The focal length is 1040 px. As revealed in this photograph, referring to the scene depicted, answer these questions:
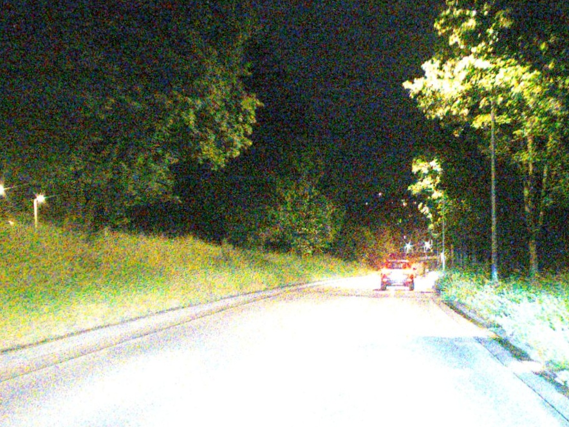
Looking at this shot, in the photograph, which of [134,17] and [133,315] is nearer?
[133,315]

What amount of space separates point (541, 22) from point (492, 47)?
1.22 metres

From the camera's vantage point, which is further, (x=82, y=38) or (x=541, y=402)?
(x=82, y=38)

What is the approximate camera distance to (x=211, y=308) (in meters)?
30.5

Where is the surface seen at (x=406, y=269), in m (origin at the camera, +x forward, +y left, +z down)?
(54.61, -6.44, 2.80)

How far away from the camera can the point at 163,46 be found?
1086 inches

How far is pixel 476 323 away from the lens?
81.4 ft

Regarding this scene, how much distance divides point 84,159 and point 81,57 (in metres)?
4.20

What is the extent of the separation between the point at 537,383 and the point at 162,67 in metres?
16.8

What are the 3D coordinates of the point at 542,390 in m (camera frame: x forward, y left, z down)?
(11.99, -3.04, 2.00)

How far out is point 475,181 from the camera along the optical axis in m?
43.4

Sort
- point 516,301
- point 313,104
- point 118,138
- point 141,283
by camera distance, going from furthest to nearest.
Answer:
point 313,104 > point 118,138 > point 141,283 > point 516,301

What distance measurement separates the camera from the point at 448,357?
52.8 feet

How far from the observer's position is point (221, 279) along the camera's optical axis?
34.5 metres

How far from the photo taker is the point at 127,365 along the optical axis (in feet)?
47.9

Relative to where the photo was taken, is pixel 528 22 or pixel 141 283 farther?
pixel 141 283

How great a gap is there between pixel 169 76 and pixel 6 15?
4408 millimetres

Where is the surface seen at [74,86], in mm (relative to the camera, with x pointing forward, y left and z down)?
(25516, 4938, -2851)

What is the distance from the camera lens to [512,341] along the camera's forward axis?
63.1 ft

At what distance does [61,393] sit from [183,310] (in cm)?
1501

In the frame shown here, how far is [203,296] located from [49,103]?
773 centimetres

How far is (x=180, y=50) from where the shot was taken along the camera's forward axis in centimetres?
3163

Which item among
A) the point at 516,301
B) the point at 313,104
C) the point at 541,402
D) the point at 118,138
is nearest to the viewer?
the point at 541,402
